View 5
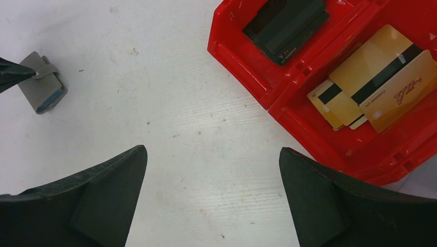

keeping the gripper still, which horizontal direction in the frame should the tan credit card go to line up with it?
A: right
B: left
B
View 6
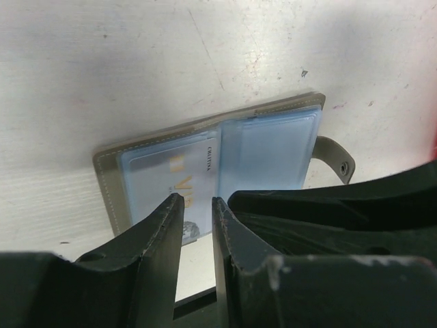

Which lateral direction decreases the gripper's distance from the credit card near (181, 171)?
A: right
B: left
B
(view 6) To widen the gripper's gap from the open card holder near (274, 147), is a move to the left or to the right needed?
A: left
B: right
A
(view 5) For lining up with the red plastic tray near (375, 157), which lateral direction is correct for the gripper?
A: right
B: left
A
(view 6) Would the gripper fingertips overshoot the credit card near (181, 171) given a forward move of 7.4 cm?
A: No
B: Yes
B
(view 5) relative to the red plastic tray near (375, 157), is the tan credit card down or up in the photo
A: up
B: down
A
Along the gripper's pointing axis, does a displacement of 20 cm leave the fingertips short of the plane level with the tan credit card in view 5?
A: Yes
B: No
B
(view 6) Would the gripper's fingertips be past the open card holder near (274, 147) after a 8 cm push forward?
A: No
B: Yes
B
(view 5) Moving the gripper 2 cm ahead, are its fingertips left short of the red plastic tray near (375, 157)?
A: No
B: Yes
B
